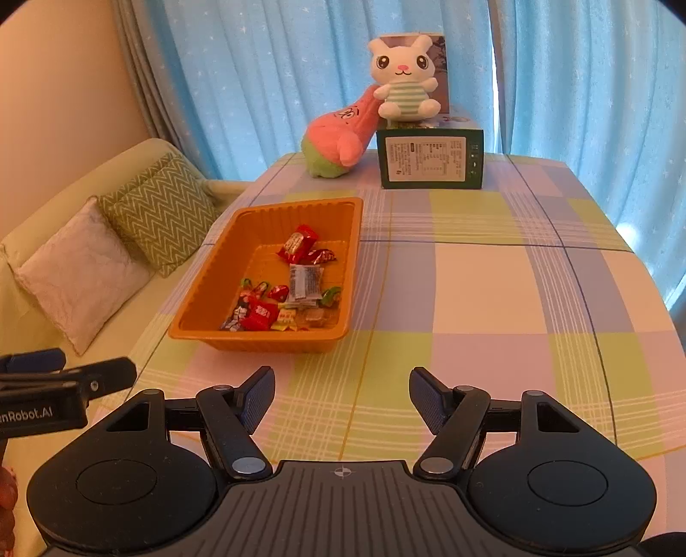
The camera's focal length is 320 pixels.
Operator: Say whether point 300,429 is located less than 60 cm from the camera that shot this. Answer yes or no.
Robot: Yes
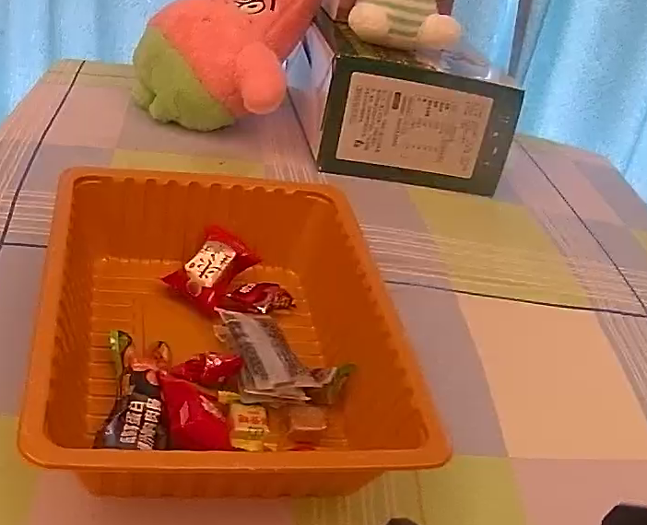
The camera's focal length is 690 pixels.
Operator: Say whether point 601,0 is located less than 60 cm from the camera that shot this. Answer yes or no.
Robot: No
